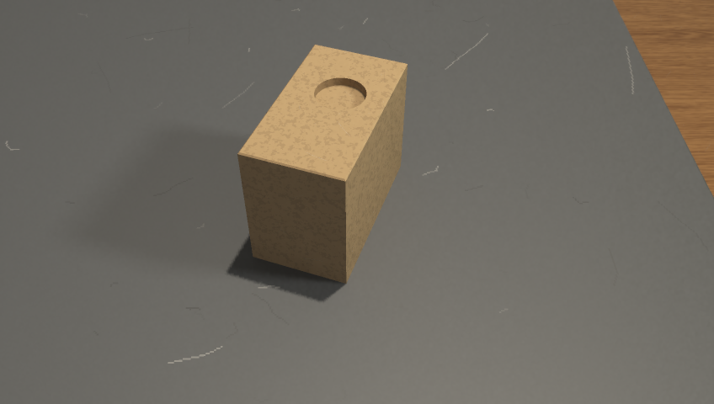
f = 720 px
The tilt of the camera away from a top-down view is 44°.
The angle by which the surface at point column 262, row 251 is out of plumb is 0°.
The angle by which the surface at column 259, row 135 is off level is 0°.
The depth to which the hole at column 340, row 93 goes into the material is 3mm.
